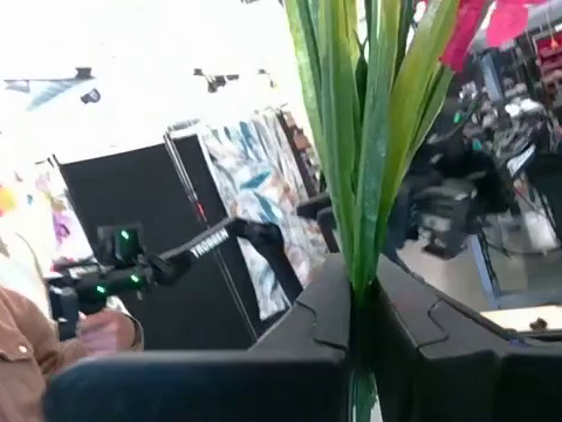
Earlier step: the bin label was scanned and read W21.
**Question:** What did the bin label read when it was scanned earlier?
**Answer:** W21

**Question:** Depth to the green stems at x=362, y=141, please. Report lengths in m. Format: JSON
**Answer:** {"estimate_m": 0.08}

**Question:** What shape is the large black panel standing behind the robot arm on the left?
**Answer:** Rectangular

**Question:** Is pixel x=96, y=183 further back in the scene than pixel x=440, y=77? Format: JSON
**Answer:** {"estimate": true}

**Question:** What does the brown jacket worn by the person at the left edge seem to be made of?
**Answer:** Fabric

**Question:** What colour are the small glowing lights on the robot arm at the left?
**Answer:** Green

